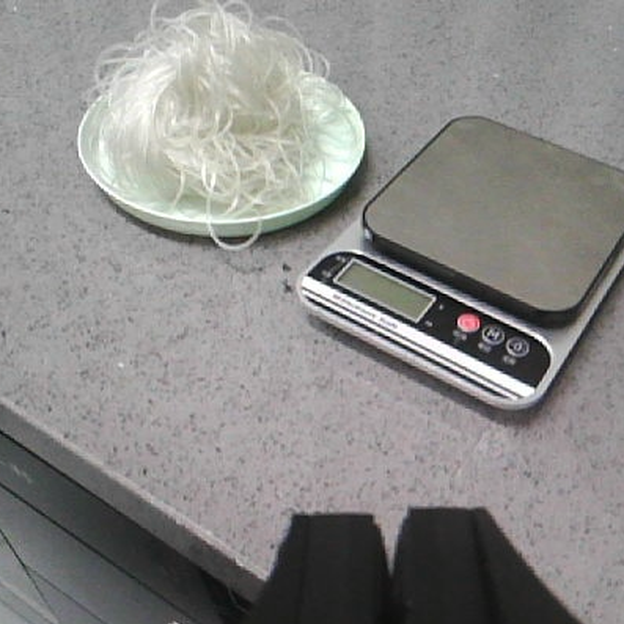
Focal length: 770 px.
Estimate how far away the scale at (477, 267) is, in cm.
43.9
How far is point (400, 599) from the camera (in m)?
0.093
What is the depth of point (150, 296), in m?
0.436
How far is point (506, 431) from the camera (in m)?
0.395
